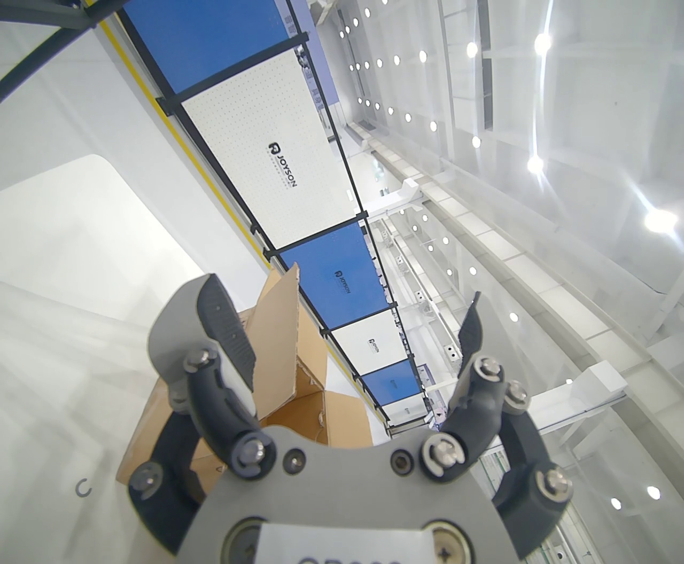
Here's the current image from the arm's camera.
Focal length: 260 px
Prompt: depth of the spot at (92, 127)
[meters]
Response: Around 1.192 m.

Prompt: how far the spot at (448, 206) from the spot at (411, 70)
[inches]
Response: I'd say 130.1 in.

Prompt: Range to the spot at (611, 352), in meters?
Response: Approximately 4.138 m.

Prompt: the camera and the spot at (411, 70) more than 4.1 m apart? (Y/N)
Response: Y

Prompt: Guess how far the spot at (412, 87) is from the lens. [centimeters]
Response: Close to 604.3 cm.

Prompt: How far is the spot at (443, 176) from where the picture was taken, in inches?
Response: Its depth is about 263.8 in.

